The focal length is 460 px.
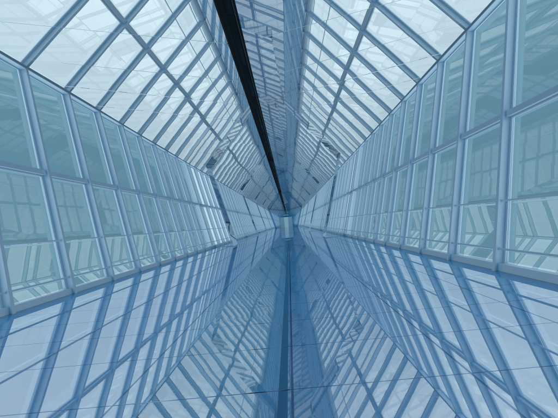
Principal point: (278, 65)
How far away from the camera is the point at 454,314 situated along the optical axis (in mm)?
4055

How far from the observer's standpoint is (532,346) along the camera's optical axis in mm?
2970

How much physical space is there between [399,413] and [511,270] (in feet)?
15.9

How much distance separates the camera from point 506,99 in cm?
733

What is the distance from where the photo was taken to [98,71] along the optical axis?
9456 millimetres

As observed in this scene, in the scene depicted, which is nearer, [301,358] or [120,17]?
[301,358]

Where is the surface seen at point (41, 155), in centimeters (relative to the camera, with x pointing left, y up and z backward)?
(474, -180, -920)

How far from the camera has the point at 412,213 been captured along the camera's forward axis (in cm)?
2366

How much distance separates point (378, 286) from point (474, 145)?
25.8 metres

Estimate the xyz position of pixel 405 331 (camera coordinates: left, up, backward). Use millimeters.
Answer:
(-997, -2098, -3630)

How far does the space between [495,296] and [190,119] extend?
9.84 meters

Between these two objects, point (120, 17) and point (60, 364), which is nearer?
point (60, 364)

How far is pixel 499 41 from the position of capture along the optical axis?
38.1 m

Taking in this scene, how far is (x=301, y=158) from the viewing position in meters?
22.5

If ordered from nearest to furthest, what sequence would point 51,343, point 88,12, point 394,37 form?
point 51,343 → point 88,12 → point 394,37

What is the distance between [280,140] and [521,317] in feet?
41.4

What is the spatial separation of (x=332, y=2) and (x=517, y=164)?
2940 cm

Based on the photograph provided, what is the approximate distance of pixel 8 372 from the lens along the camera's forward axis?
348cm

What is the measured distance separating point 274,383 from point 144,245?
2646cm

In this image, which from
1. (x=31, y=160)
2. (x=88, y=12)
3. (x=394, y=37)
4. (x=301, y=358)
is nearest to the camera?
(x=301, y=358)

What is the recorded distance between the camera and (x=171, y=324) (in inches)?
187

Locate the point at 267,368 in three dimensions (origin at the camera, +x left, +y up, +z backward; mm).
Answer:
(73, -1980, -3014)

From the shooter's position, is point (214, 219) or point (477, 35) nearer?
point (214, 219)
